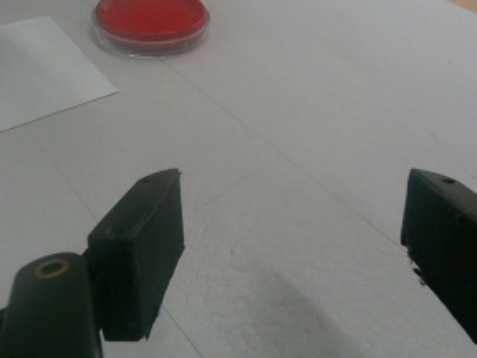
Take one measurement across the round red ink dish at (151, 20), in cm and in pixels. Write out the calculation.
True size ≈ 7.7 cm
Edges: (93, 21), (209, 21)
Size in the image = 209 − 93 = 116 px
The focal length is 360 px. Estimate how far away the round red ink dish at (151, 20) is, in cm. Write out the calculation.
Distance = focal length × true size ÷ size in the image = 360 × 7.7 ÷ 116 = 23.9 cm
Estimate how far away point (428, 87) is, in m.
0.253
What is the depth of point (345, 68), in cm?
25.7
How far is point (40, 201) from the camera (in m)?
0.156
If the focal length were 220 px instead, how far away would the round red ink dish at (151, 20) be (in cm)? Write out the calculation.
Distance = focal length × true size ÷ size in the image = 220 × 7.7 ÷ 116 = 14.6 cm
